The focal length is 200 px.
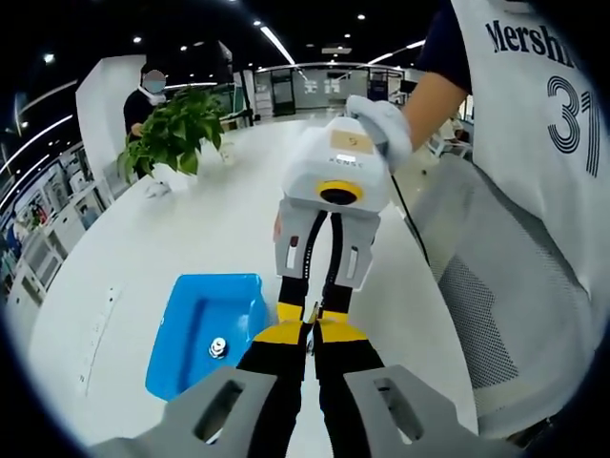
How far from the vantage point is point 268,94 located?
505.3 cm

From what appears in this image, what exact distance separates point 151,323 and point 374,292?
341 mm

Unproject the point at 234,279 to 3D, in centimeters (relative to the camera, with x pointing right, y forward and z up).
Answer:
(-8.8, 22.7, -5.9)

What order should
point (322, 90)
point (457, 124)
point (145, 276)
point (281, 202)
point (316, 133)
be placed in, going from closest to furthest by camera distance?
point (316, 133), point (281, 202), point (145, 276), point (457, 124), point (322, 90)

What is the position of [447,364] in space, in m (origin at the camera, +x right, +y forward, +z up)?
(0.165, 0.154, -0.159)

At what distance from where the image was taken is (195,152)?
19.24 inches

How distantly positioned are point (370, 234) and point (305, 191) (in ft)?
0.23

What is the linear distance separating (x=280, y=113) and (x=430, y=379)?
6.56 meters

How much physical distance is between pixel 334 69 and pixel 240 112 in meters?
5.04

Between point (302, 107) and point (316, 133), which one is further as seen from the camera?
point (302, 107)

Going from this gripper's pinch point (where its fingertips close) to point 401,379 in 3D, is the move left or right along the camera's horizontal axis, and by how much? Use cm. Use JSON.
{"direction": "right", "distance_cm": 2.7}

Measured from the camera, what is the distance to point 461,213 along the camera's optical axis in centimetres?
26.5

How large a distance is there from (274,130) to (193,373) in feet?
4.51

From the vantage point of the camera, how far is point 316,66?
4493 mm

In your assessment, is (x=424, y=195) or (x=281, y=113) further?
(x=281, y=113)

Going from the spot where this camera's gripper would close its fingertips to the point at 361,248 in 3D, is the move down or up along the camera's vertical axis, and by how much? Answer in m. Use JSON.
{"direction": "up", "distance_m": 0.043}

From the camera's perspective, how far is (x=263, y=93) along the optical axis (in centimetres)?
503.0

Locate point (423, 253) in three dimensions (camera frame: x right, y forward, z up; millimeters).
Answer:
(201, 307, -41)

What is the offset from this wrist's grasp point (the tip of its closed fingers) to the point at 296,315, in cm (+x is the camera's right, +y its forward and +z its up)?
(-1.2, 3.4, -0.9)

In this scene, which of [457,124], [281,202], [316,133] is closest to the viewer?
[316,133]

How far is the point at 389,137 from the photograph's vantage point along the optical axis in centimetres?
11.5

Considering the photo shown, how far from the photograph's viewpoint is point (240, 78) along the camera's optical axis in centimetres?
133.0

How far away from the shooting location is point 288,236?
0.539 feet

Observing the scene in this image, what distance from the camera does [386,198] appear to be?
0.412 ft

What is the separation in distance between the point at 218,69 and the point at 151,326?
1.83 metres

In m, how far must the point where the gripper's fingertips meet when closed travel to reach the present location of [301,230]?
0.08

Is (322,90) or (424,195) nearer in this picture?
(424,195)
